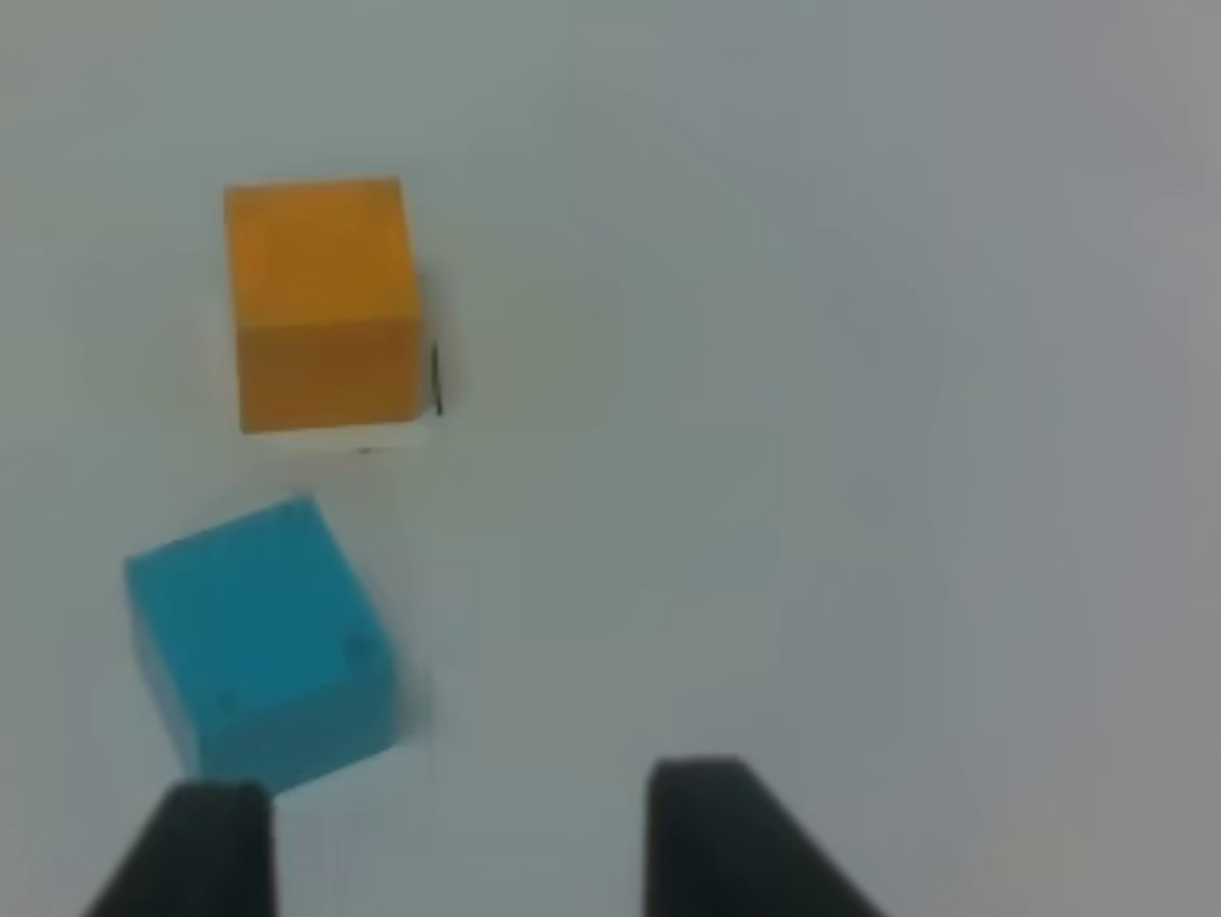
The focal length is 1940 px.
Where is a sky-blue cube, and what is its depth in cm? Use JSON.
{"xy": [260, 634], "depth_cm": 36.8}
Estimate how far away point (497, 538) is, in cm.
42.8
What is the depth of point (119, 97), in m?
0.507
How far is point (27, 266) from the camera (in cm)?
47.0
